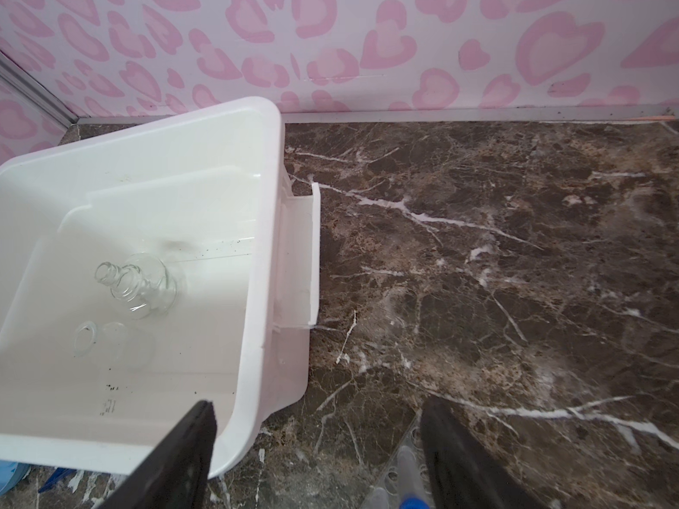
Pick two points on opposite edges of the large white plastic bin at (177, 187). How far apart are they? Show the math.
Actual size ≈ 24.4 cm
Edges: (105, 471), (116, 132)
Size in pixels = √((116 - 105)² + (471 - 132)²) = 339 px
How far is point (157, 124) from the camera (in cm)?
24.9
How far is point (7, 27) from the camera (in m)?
0.489
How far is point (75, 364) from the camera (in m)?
0.347
